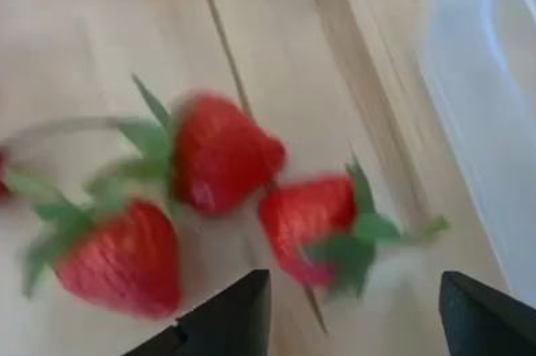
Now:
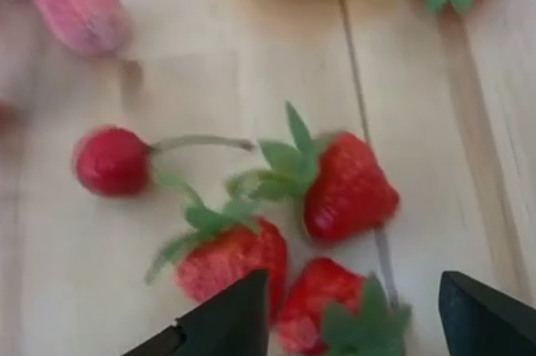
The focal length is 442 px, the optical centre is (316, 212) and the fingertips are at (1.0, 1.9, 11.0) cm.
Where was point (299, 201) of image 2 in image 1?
[172, 178]
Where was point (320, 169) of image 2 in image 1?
[184, 137]
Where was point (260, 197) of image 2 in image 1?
[129, 181]
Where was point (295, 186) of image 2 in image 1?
[164, 163]
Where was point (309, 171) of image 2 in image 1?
[172, 141]
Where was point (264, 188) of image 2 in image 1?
[133, 166]
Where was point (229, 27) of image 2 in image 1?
out of view
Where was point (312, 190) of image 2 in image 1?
[183, 164]
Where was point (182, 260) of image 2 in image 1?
[61, 262]
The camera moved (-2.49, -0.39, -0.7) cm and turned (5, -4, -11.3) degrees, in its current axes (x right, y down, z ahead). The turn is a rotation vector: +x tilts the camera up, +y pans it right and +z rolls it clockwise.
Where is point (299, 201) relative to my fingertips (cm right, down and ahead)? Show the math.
Match in image 1: (172, 178)
Lens distortion: small
Without the rotation = (172, 178) rotated by (-5, 4, 11.3) degrees = (211, 193)
Disparity in x = 211 − 299 = -88 px
Pixels from centre = 211 − 316 = -105 px
Depth = (focal length × move right − pixels from centre × move ahead) / disparity = (442 × (-2.49) − (-105) × (-0.7)) / (-88) = (-1100.58 − 73.5) / (-88) = -1174.08 / (-88) = 13.3 cm
Right of the camera = (x − centre x) × depth / focal length = (299 − 316) × 13.3 / 442 = -0.5 cm
Down from the camera = (y − centre y) × depth / focal length = (201 − 212) × 13.3 / 442 = -0.3 cm
From the fingertips = (right, down, depth) − fingertips = (-0.5, -0.3, 13.3) − (1.0, 1.9, 11.0) = (-1.5, -2.2, 2.3) cm
If I closed now, would that point be between the fingertips? no
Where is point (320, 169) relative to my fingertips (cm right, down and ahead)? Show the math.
Match in image 1: (184, 137)
Lens distortion: small
Without the rotation = (184, 137) rotated by (-5, 4, 11.3) degrees = (231, 156)
Disparity in x = 231 − 320 = -89 px
Pixels from centre = 231 − 316 = -85 px
Depth = (focal length × move right − pixels from centre × move ahead) / disparity = (442 × (-2.49) − (-85) × (-0.7)) / (-89) = (-1100.58 − 59.5) / (-89) = -1160.08 / (-89) = 13.0 cm
Right of the camera = (x − centre x) × depth / focal length = (320 − 316) × 13.0 / 442 = 0.1 cm
Down from the camera = (y − centre y) × depth / focal length = (169 − 212) × 13.0 / 442 = -1.3 cm
From the fingertips = (right, down, depth) − fingertips = (0.1, -1.3, 13.0) − (1.0, 1.9, 11.0) = (-0.9, -3.2, 2.0) cm
If I closed now, would that point be between the fingertips? no
